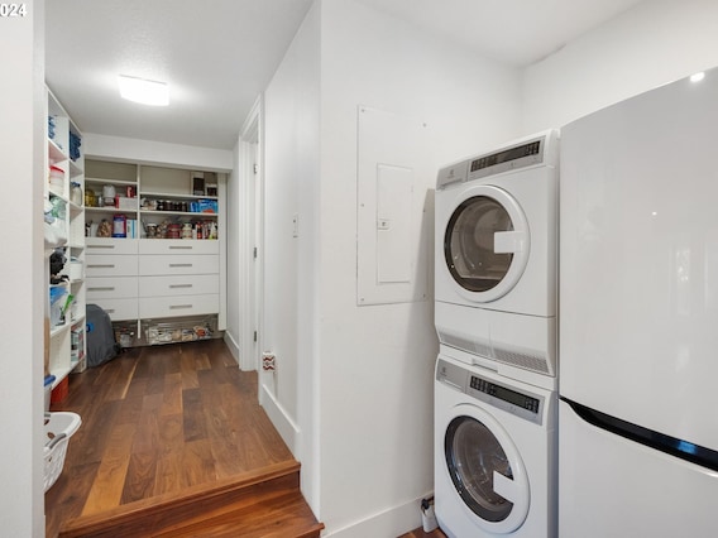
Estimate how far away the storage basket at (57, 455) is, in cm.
159.2
